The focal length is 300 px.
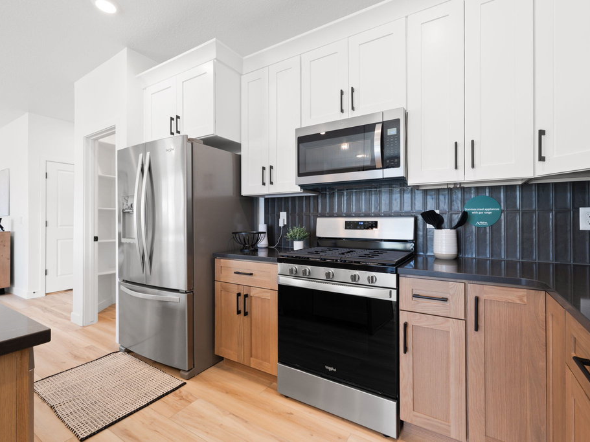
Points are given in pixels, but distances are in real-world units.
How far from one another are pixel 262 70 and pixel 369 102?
40.8 inches

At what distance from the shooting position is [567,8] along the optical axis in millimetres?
1358

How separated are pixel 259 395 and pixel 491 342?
1447 millimetres

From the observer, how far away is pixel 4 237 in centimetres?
472

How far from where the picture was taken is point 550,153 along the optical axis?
146 cm

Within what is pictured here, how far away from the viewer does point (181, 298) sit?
220 cm

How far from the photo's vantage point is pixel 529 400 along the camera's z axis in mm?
1291

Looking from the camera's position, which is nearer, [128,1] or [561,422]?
[561,422]

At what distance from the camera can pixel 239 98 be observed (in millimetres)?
2643

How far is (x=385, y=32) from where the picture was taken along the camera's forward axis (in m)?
1.94

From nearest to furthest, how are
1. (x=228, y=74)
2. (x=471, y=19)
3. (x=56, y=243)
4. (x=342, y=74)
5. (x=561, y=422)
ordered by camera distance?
(x=561, y=422) → (x=471, y=19) → (x=342, y=74) → (x=228, y=74) → (x=56, y=243)

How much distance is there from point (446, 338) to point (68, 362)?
9.34 feet

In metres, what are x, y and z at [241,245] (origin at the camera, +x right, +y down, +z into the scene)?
(-0.45, 0.21, 2.56)

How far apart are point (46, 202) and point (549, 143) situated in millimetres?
5897

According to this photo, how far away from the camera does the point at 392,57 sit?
191cm

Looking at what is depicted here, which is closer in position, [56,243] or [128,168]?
[128,168]

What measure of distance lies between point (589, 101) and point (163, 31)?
2899 mm

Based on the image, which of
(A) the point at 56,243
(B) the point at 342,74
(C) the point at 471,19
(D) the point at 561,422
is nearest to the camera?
(D) the point at 561,422

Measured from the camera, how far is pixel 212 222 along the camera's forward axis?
2.39 meters

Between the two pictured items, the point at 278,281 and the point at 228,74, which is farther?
the point at 228,74

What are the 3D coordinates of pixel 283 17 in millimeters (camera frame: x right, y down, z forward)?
(-83, -1550, 2275)

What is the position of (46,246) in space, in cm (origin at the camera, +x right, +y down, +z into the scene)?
(-373, 38, 458)

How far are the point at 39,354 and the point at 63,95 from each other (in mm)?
3073
